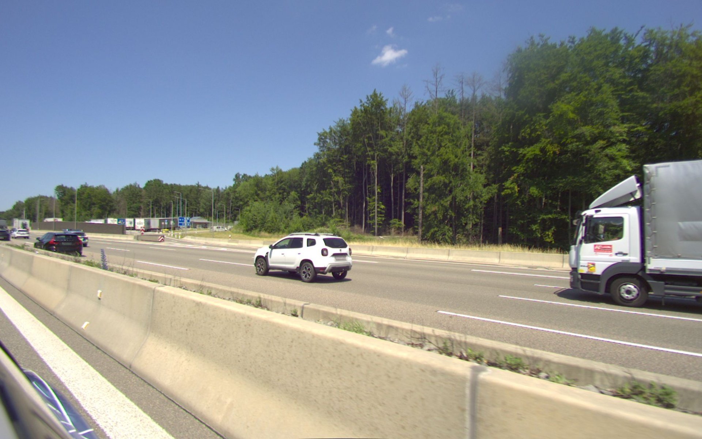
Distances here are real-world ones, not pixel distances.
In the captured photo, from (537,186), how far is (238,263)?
121 feet

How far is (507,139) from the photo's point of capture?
148 ft

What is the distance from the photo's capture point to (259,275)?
1443cm

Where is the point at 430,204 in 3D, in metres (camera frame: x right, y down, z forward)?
(11.00, -1.74, 47.18)

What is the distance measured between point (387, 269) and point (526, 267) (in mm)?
13889

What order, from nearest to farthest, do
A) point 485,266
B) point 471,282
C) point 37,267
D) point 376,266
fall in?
point 37,267, point 376,266, point 471,282, point 485,266

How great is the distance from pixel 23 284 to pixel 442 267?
17.4 meters

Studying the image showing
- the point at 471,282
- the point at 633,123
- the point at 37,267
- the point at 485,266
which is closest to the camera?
the point at 37,267

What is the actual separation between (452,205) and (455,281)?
133 feet

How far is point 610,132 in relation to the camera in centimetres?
4018

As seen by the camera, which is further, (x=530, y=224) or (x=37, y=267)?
(x=530, y=224)

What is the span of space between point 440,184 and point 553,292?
122 feet

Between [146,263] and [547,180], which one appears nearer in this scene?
[146,263]

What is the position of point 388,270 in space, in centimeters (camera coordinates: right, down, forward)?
(131, 155, 1119)

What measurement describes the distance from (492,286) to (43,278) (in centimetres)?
1244

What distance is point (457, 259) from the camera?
2484 centimetres

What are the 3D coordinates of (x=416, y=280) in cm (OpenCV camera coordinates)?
(274, 232, 1406)

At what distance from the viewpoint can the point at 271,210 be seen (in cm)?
7656

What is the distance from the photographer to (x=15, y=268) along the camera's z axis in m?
9.78

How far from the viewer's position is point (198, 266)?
1803cm

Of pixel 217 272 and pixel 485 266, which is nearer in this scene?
pixel 217 272

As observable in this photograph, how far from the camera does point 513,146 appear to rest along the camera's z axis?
44.9 metres

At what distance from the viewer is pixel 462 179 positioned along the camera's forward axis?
48.1 metres
